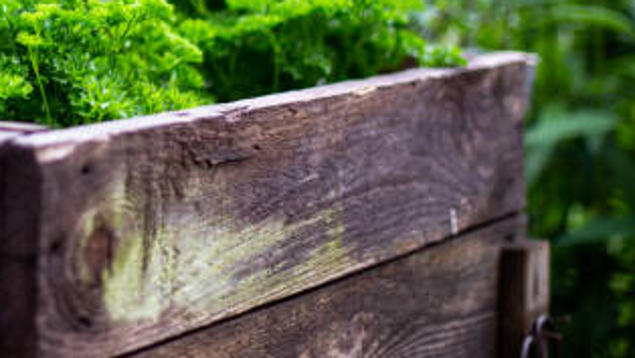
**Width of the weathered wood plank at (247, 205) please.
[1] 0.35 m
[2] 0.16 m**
[2]

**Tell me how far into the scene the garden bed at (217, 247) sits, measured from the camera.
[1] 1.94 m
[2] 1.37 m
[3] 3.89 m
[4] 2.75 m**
[2]

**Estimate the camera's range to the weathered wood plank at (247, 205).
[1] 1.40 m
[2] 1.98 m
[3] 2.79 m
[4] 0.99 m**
[1]

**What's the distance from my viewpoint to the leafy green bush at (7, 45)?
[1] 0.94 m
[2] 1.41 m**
[2]

